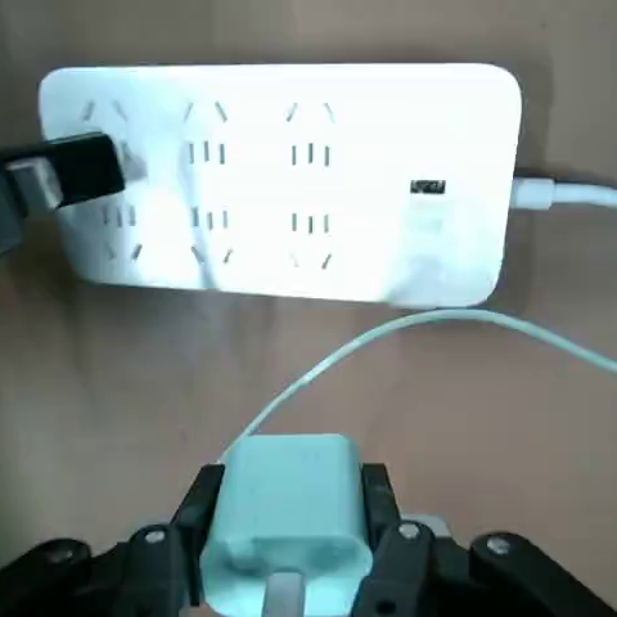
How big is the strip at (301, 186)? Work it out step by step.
Physical size ≈ 16.1 cm
Edges: (41, 186), (510, 186)
Size in pixels = 510 − 41 = 469 px
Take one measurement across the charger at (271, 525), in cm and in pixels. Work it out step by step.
Physical size ≈ 3.8 cm
Edges: (210, 525), (366, 525)
Size in pixels = 366 − 210 = 156 px
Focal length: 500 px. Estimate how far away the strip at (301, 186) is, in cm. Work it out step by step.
Distance = focal length × physical size / size in pixels = 500 × 16.1 / 469 = 17.2 cm
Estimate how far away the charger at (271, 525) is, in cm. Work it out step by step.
Distance = focal length × physical size / size in pixels = 500 × 3.8 / 156 = 12.2 cm
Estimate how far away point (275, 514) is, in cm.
11.9
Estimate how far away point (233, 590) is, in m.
0.119
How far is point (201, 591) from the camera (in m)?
0.119
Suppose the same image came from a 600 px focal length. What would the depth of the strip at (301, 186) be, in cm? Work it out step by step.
Distance = focal length × physical size / size in pixels = 600 × 16.1 / 469 = 20.6 cm
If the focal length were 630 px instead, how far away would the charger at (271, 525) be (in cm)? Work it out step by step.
Distance = focal length × physical size / size in pixels = 630 × 3.8 / 156 = 15.3 cm
